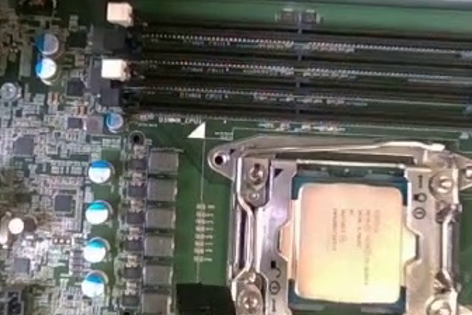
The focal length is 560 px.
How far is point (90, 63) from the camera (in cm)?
21.1
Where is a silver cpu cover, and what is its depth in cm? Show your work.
Position in the image: (350, 241)
Edge pixels: (234, 237), (456, 248)
Span in the image = sqrt((456 - 234)**2 + (248 - 237)**2) = 222 px
True span ~ 8.0 cm
Depth = focal length * true span / span in the image = 560 * 8.0 / 222 = 20.2 cm
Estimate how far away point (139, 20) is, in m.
0.205
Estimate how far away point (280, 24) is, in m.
0.211
